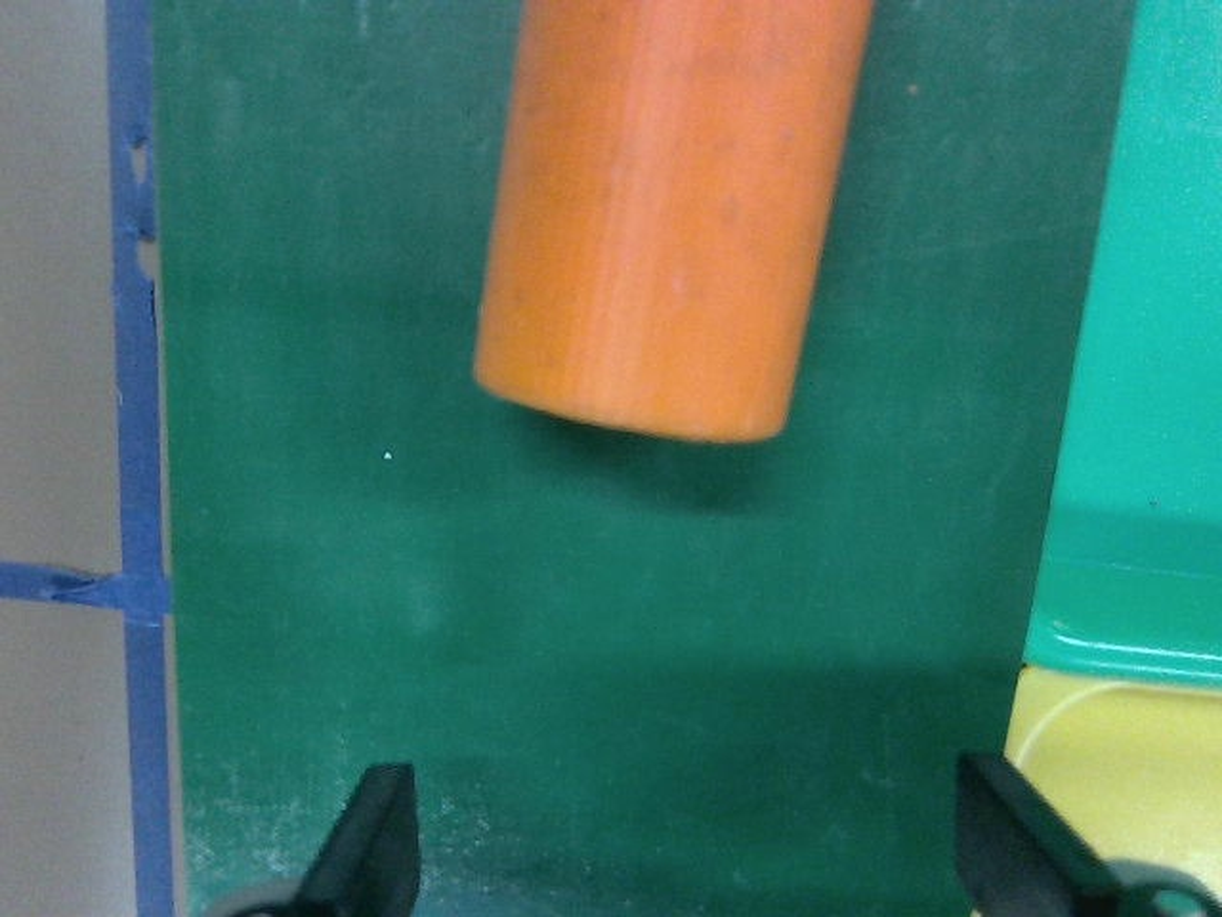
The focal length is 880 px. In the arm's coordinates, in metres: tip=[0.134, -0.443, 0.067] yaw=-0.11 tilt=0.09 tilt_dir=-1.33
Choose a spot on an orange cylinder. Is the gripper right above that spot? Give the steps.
Orange cylinder: pixel (676, 134)
Spot straight below the gripper: (680, 775)
Offset right in the picture ≈ -0.004 m
Offset up in the picture ≈ 0.106 m
Picture right, in the arm's axes = (cos(yaw), sin(yaw)) = (cos(-0.11), sin(-0.11)) = (0.994, -0.110)
Picture up, in the arm's axes = (-sin(yaw), cos(yaw)) = (0.110, 0.994)
Move = offset right * picture right + offset up * picture up = -0.004 * (0.994, -0.110) + 0.106 * (0.110, 0.994) = (0.008, 0.106) m
Target = tip + move = (0.134, -0.443) + (0.008, 0.106) = (0.142, -0.337) m
Length of the move = sqrt(0.008^2 + 0.106^2) = 0.106 m
Lined up (within 0.02 m)? 0.106 >= 0.02, so no
